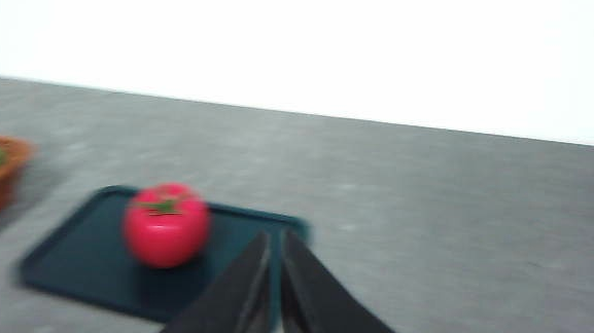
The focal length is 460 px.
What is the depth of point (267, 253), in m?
0.109
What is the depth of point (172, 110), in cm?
77.9
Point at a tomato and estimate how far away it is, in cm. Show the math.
Location: (166, 224)
Opposite edges: (123, 225), (210, 225)
Apparent size = 210 − 123 = 87 px
Actual size ≈ 8.3 cm
Depth = focal length × actual size / apparent size = 460 × 8.3 / 87 = 43.9 cm
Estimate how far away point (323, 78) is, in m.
0.739
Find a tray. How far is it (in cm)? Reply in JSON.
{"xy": [80, 265], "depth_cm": 46.1}
